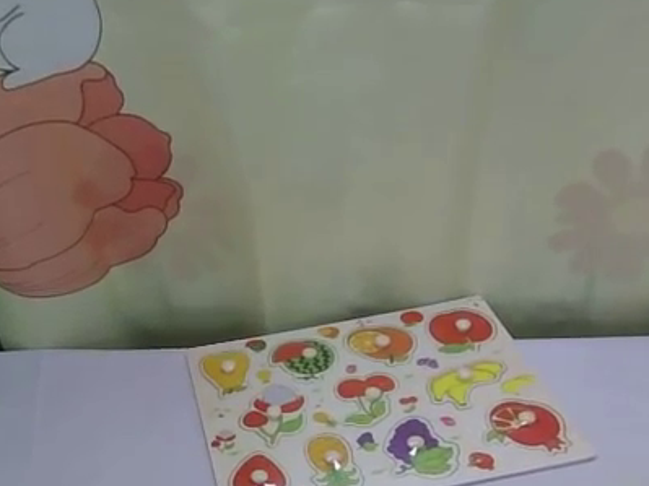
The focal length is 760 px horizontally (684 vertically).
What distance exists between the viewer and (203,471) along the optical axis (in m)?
0.59

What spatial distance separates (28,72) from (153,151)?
12.5 cm

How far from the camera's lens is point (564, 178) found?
712 mm

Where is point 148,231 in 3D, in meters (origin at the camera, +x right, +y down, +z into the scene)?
(-0.170, -0.013, 0.731)

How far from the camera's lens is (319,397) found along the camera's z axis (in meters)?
0.66

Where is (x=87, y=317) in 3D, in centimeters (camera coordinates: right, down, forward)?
(-24.7, 8.4, 77.1)

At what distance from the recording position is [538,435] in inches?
24.64

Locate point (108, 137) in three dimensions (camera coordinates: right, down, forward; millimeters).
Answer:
(-186, -100, 664)

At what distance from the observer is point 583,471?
0.59 metres

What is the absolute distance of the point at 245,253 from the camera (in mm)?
728

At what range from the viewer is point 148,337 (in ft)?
2.66

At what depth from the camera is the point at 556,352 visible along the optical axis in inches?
27.94

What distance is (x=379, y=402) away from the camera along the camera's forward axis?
658mm
